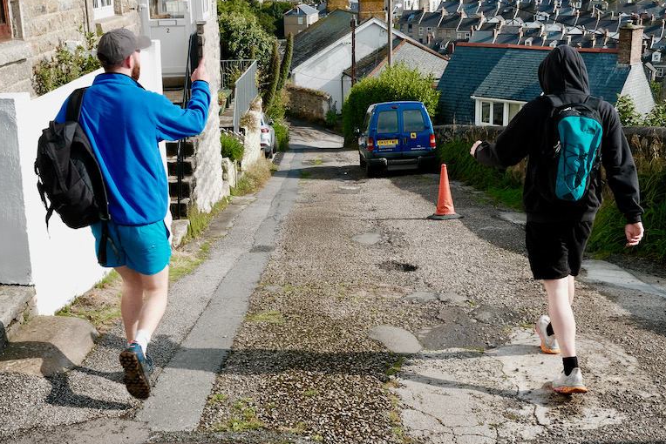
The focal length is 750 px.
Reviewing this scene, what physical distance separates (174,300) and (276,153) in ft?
92.2

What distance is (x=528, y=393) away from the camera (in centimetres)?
395

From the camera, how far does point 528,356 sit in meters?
4.45

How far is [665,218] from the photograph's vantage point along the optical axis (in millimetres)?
6780

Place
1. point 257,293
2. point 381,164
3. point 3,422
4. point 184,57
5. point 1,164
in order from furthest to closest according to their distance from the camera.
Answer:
1. point 381,164
2. point 184,57
3. point 257,293
4. point 1,164
5. point 3,422

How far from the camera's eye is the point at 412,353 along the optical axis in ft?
14.7

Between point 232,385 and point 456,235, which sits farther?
point 456,235

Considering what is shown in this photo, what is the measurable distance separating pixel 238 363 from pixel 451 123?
114 feet

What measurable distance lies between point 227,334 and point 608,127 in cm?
252

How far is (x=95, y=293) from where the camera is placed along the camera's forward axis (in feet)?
17.5

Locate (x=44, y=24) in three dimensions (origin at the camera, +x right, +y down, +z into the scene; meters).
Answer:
(-2.85, -1.95, 7.42)

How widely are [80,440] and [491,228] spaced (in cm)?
614

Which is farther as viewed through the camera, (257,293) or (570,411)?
(257,293)

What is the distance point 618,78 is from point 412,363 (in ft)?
108

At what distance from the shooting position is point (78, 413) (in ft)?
11.8

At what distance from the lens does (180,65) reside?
43.0 ft

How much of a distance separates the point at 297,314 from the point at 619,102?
8818mm

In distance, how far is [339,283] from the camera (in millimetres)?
6043

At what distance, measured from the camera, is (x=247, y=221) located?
9633 millimetres

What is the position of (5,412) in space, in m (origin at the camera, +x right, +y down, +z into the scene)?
(-1.56, 0.91, 3.52)

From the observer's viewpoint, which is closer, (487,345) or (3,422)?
(3,422)

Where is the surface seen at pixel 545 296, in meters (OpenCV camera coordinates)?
(1.56, 0.55, 5.60)

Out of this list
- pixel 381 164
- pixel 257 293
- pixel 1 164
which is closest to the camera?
pixel 1 164
